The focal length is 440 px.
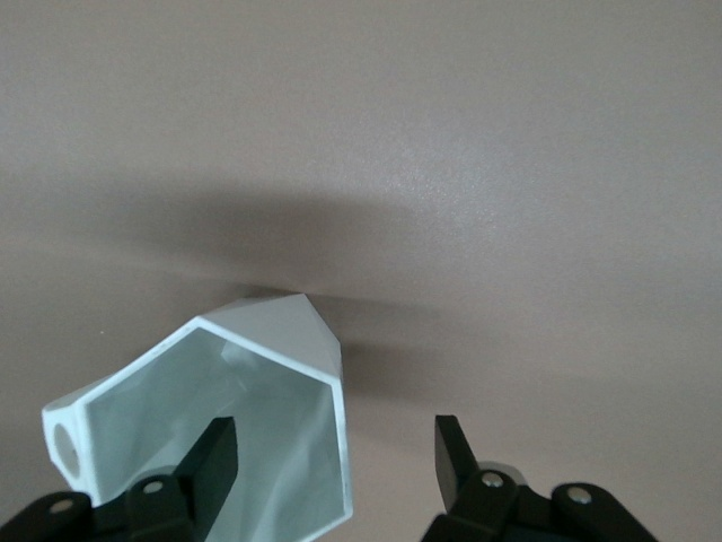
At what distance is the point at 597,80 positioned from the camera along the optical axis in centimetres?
20.6

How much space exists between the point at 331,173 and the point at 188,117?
0.072m

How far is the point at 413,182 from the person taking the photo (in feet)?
0.697

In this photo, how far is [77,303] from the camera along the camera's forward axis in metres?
0.220

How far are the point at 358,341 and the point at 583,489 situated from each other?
0.444 ft

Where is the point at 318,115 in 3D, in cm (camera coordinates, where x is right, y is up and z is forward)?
(-2.1, 7.5, 20.7)

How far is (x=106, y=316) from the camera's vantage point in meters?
0.221

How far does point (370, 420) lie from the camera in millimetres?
231

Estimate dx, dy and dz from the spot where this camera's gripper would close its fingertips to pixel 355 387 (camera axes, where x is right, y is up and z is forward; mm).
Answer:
(7, 0, 64)

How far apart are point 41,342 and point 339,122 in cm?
18.9

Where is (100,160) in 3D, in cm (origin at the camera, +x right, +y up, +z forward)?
(-12.7, 5.4, 20.9)

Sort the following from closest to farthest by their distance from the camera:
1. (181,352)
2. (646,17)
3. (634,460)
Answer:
(181,352), (646,17), (634,460)

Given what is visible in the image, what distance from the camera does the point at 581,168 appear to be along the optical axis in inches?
8.34

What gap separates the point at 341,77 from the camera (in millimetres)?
205

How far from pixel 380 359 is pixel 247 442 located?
7.5cm

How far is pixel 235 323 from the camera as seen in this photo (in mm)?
133

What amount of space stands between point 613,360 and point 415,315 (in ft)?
0.351

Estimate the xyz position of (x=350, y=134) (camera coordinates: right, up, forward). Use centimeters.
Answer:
(-0.6, 6.6, 20.9)

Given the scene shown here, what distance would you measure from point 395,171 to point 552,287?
3.88 inches

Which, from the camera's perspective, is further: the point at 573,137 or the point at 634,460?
the point at 634,460

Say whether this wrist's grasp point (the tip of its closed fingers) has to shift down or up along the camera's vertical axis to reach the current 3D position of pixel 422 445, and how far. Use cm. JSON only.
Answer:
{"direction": "down", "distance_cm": 3.3}

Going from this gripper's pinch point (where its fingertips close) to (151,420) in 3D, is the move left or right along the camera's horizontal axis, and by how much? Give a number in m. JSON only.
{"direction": "left", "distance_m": 0.064}

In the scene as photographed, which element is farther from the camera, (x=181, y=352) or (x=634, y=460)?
(x=634, y=460)

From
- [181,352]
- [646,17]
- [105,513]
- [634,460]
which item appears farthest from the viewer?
[634,460]

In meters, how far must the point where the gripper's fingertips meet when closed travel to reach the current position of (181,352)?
0.069

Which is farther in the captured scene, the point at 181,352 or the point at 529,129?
the point at 529,129

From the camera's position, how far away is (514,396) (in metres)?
0.229
